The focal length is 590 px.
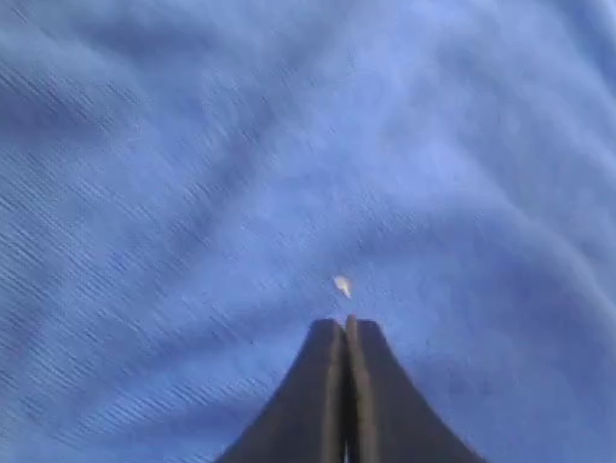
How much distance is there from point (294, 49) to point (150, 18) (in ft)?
0.144

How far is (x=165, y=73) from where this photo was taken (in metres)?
0.173

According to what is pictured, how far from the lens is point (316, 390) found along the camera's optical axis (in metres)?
0.089

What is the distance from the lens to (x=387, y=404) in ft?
0.279

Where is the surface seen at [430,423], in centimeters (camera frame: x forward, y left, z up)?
(8.0, -1.6, -2.6)

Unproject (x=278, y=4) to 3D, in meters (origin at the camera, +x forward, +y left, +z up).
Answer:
(0.188, 0.009, 0.072)

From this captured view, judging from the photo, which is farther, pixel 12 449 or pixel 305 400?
pixel 12 449

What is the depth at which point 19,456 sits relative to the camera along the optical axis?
14.5 cm

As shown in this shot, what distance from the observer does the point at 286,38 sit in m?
0.188

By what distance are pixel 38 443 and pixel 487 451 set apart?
0.122 meters

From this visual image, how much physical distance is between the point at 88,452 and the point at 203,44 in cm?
11.4

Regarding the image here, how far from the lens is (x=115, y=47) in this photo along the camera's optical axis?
17.0cm

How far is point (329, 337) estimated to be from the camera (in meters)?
0.106

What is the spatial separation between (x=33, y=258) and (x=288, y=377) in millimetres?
88

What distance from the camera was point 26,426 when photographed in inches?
5.77

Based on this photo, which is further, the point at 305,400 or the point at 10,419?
the point at 10,419

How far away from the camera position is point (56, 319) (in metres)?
0.151

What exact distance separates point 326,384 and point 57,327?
8.8cm

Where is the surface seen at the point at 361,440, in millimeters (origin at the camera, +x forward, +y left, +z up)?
(78, -7, -27)
